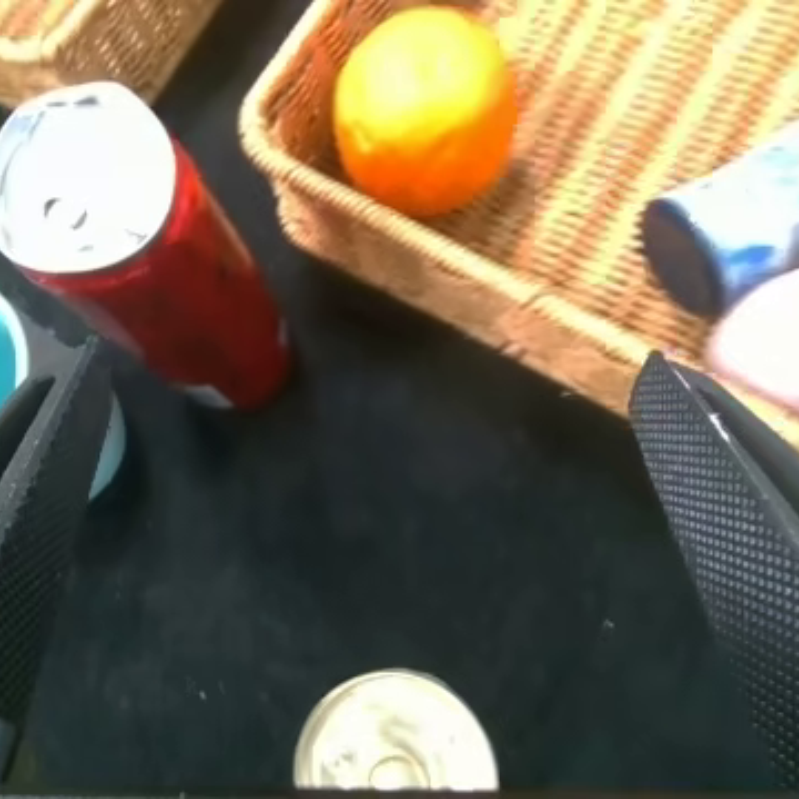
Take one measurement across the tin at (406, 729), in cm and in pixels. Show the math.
Physical size ≈ 6.0 cm
Edges: (303, 728), (485, 731)
Size in pixels = √((485 - 303)² + (731 - 728)²) = 182 px
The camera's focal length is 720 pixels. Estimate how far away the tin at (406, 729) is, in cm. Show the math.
Distance = focal length · physical size / size in pixels = 720 · 6.0 / 182 = 23.7 cm
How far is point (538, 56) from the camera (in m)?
0.33
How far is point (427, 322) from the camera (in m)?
0.31
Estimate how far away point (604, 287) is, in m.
0.30
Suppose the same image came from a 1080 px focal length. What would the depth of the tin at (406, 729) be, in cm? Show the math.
Distance = focal length · physical size / size in pixels = 1080 · 6.0 / 182 = 35.6 cm
